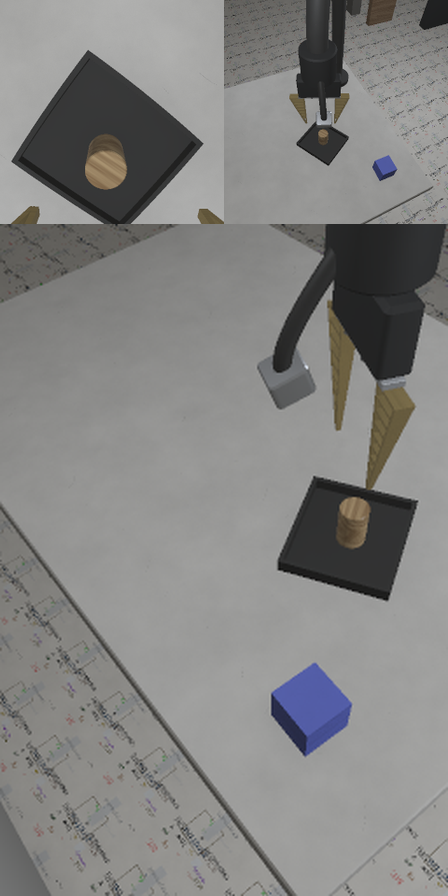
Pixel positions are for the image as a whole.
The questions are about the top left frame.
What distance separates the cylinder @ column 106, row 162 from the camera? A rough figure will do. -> Around 7 inches.
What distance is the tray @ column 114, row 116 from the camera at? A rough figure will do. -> Around 8 inches.
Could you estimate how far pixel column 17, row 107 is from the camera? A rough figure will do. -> Around 8 inches.
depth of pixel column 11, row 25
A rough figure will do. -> Around 8 inches.
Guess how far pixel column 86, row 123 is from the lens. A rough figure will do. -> Around 8 inches.
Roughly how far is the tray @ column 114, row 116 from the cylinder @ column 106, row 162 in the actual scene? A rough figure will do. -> Around 2 inches.
